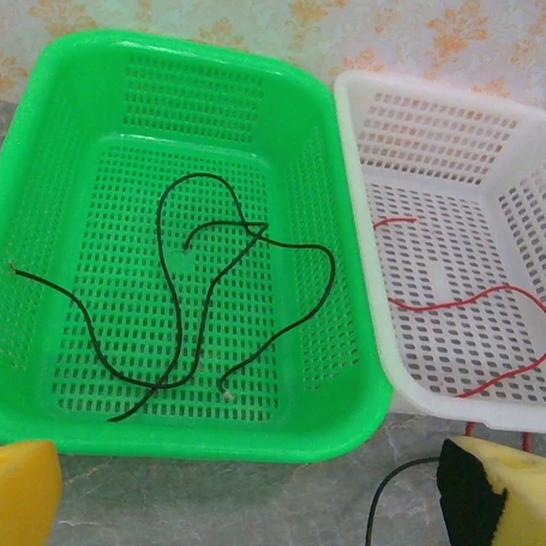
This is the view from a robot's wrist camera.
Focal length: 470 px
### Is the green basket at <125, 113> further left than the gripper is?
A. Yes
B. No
A

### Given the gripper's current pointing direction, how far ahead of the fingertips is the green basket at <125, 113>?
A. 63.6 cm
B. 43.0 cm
B

